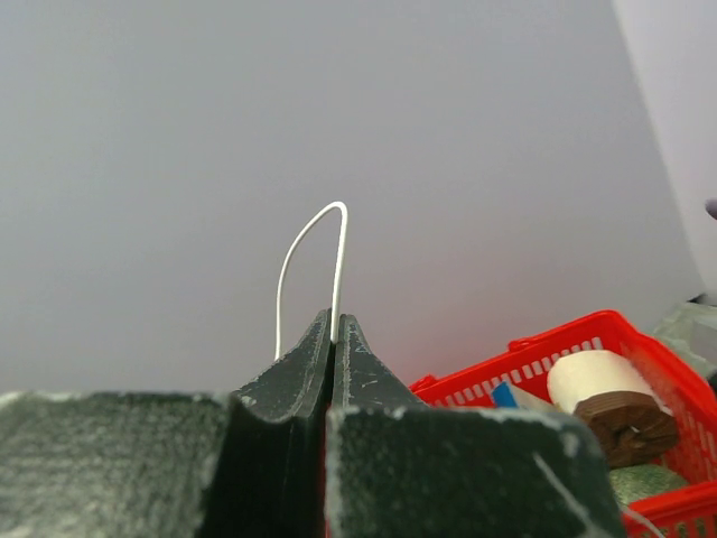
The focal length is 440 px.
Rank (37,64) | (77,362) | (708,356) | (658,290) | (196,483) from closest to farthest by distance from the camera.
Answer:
(196,483)
(37,64)
(77,362)
(708,356)
(658,290)

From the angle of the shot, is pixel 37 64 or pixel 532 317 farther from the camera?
pixel 532 317

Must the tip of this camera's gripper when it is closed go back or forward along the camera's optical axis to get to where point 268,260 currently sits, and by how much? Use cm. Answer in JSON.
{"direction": "forward", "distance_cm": 50.3}

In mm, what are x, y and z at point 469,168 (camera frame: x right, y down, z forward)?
(190, -173, 735)

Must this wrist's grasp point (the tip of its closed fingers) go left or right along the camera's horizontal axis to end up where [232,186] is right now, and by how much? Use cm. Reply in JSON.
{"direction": "left", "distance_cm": 17.1}

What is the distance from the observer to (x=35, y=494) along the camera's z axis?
1.18 inches

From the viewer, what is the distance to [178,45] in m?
0.57

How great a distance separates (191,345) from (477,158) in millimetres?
543

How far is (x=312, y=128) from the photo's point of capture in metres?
0.65

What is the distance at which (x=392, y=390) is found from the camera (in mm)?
83

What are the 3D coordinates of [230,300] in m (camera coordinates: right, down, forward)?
(-0.185, 0.042, 0.641)

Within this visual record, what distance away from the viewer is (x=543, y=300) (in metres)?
0.82

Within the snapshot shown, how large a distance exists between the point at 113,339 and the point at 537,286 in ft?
2.30

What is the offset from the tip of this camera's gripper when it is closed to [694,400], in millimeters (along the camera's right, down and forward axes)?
(355, 116, 300)

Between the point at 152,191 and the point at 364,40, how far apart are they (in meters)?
0.38

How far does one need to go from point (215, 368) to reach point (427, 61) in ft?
1.88

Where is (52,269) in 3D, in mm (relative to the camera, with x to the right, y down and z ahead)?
(-388, -3, 553)

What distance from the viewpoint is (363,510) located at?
2.9 centimetres

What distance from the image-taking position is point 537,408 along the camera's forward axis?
0.60 metres

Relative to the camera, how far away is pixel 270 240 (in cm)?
65.1

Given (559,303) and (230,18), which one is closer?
(230,18)

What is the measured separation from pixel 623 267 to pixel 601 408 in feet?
1.47

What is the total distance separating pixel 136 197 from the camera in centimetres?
58.2

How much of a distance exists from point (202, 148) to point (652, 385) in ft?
2.18

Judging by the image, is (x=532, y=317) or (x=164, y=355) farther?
(x=532, y=317)

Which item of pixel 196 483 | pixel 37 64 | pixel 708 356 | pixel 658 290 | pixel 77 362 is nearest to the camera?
pixel 196 483

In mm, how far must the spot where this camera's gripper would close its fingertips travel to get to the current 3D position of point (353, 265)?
551
